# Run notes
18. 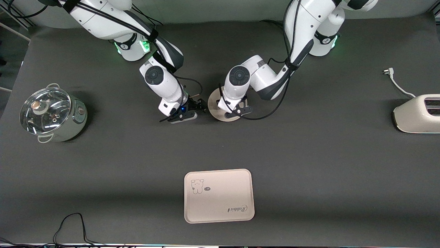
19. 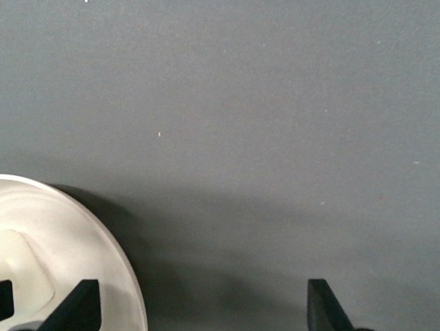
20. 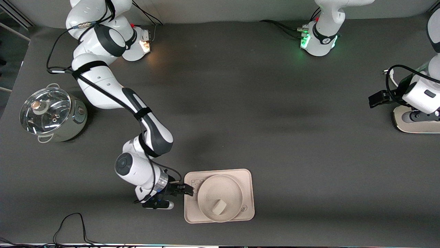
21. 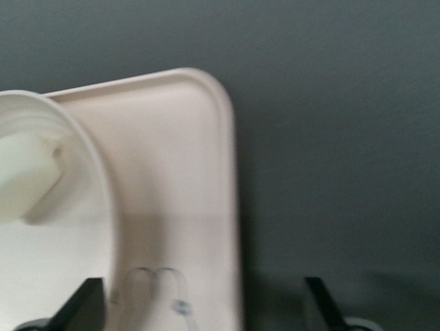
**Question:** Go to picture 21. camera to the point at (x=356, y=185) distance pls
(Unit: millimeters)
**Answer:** 181

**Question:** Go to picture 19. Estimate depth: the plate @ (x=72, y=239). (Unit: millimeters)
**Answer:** 251

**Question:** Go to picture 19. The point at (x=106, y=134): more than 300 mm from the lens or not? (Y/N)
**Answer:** N.

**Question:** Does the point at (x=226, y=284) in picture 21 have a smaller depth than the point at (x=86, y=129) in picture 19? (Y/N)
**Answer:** Y.

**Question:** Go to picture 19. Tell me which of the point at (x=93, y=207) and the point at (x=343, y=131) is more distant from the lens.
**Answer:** point at (x=93, y=207)

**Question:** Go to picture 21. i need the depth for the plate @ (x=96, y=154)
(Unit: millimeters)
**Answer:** 230

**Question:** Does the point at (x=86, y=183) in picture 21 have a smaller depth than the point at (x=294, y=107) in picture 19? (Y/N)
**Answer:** N.

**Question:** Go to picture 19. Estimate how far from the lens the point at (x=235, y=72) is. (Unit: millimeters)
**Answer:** 212

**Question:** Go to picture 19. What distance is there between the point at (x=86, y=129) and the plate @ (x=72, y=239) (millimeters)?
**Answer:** 78

